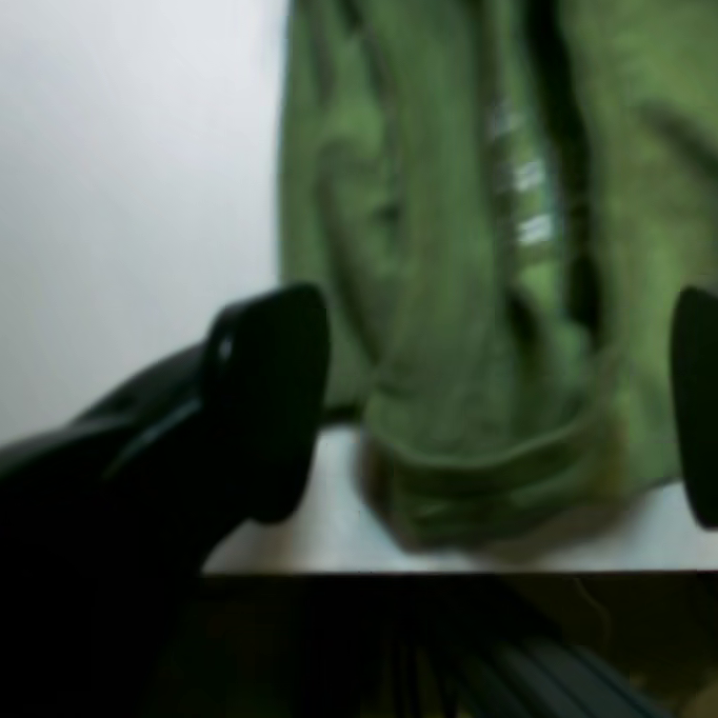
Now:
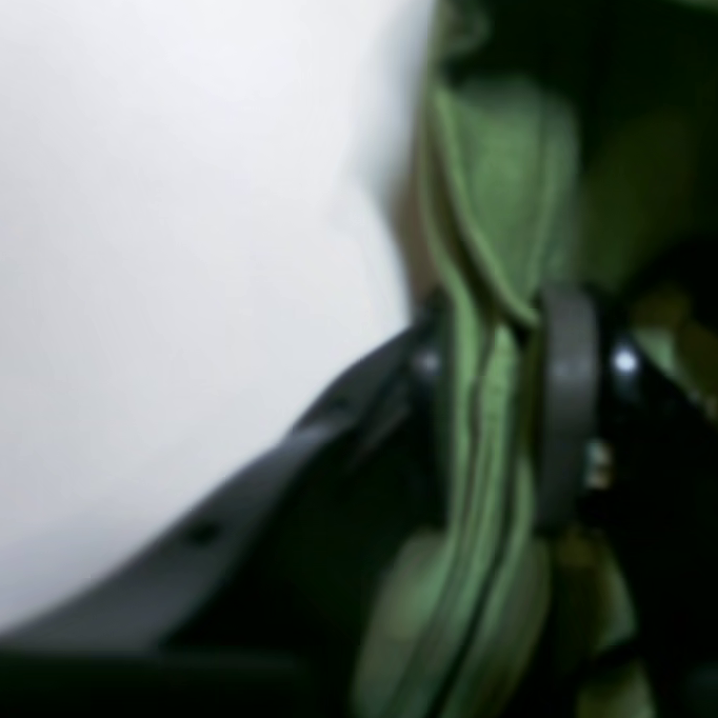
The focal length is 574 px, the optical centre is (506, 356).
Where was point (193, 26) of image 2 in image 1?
out of view
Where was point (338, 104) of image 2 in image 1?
out of view
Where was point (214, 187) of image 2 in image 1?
out of view
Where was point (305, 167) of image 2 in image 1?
out of view
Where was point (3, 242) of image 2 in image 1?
out of view
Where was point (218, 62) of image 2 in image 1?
out of view
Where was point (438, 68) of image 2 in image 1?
out of view
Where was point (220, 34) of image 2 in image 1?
out of view
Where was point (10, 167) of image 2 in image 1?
out of view
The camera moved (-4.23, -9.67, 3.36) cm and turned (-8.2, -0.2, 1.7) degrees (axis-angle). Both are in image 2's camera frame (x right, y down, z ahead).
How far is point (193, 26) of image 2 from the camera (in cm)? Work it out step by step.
In image 1: out of view, so can't triangulate
Estimated depth ≈ 9.7 cm
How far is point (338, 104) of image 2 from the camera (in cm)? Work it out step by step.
In image 1: out of view, so can't triangulate
Estimated depth ≈ 10.8 cm
